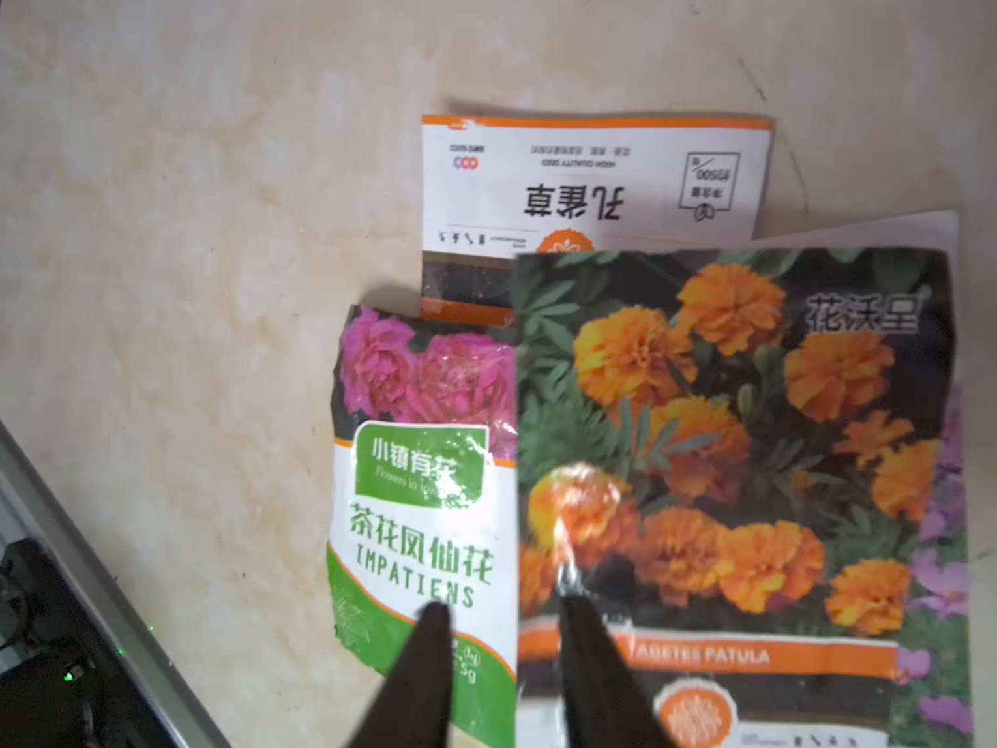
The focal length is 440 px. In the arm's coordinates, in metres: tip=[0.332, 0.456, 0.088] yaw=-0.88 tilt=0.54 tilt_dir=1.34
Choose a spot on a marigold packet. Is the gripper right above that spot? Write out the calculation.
Marigold packet: at (731, 441)
Spot straight below the gripper: (556, 542)
Gap right in the image ≈ 0.052 m
Gap up in the image ≈ 0.035 m
Image right, in the arm's axes = (cos(yaw), sin(yaw)) = (cos(-0.88), sin(-0.88)) = (0.637, -0.771)
Image up, in the arm's axes = (-sin(yaw), cos(yaw)) = (0.771, 0.637)
Move = gap right · image right + gap up · image up = 0.052 · (0.637, -0.771) + 0.035 · (0.771, 0.637) = (0.060, -0.018) m
Target = tip + move = (0.332, 0.456) + (0.060, -0.018) = (0.392, 0.438) m
Length of the move = √(0.060² + (-0.018)²) = 0.063 m
Lined up (within 0.02 m)? 0.063 ≥ 0.02, so no
